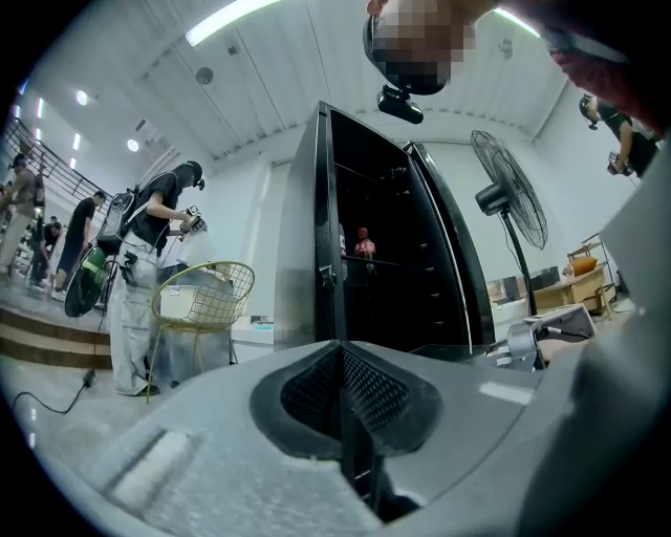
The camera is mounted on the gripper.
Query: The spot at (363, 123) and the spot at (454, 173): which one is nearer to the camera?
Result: The spot at (363, 123).
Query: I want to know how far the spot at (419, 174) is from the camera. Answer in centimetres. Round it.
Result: 44 centimeters.
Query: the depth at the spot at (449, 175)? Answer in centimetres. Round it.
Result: 145 centimeters.
